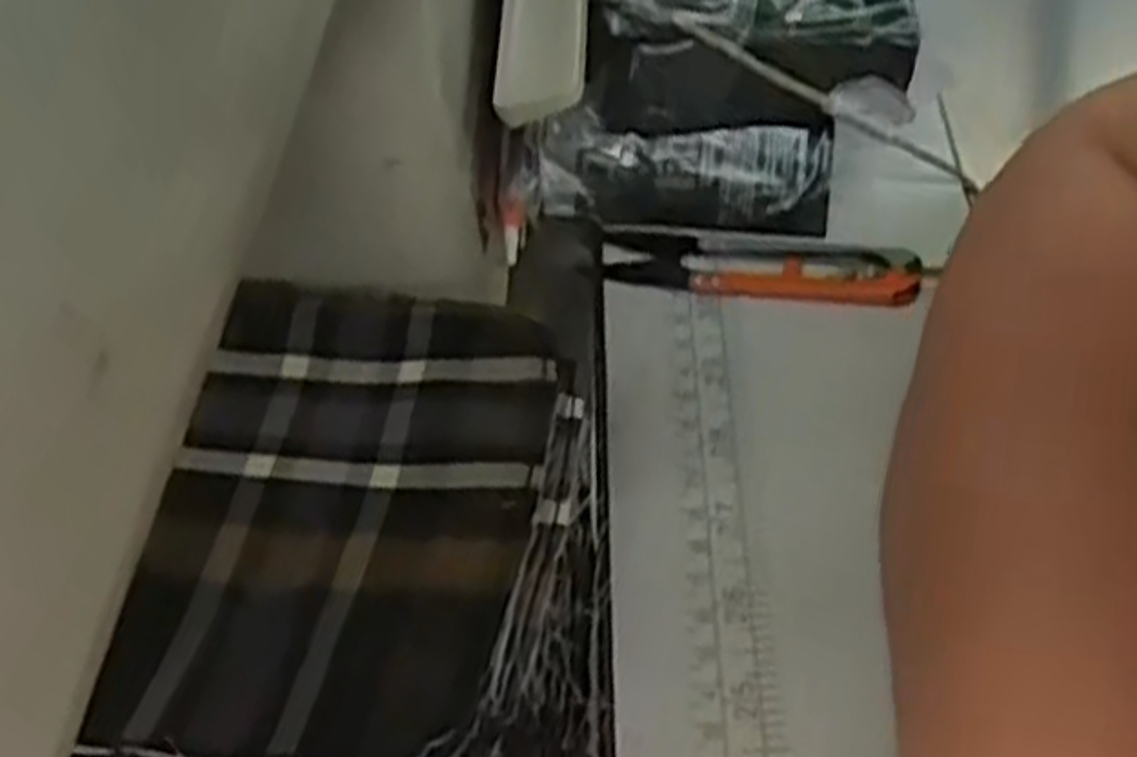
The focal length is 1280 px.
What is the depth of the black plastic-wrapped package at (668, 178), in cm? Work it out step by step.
Endpoints: (540, 157), (828, 187)
Physical size ~ 8.6 cm
Size in pixels = sqrt((828 - 540)**2 + (187 - 157)**2) = 290 px
Distance = focal length * physical size / size in pixels = 1280 * 8.6 / 290 = 38.0 cm
